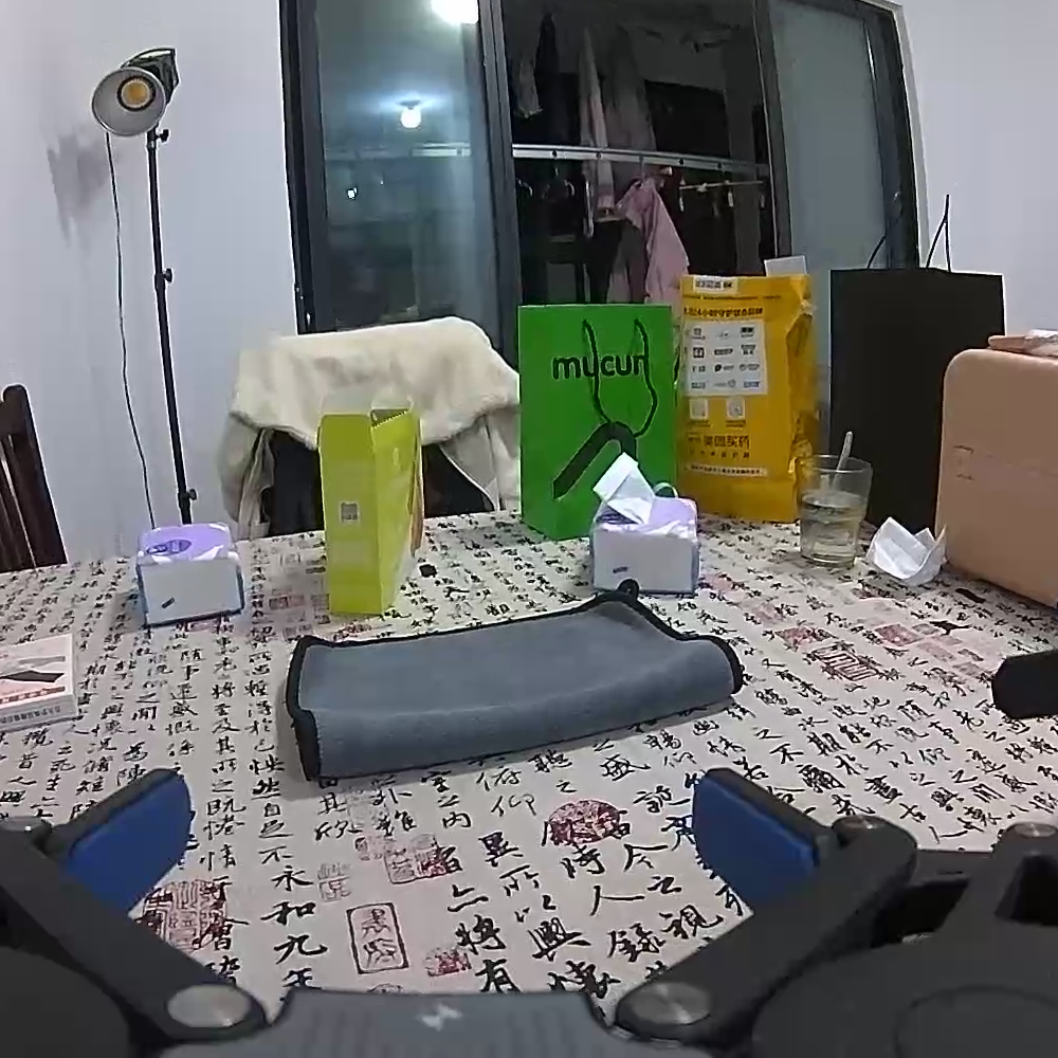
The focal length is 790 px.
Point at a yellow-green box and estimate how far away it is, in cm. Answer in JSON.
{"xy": [368, 451], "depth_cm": 66.4}
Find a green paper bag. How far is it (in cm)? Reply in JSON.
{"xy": [597, 370], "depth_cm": 86.3}
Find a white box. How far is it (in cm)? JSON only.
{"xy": [185, 566], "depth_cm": 70.7}
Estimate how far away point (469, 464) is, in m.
1.73
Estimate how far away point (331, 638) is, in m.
0.67
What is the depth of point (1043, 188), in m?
2.24
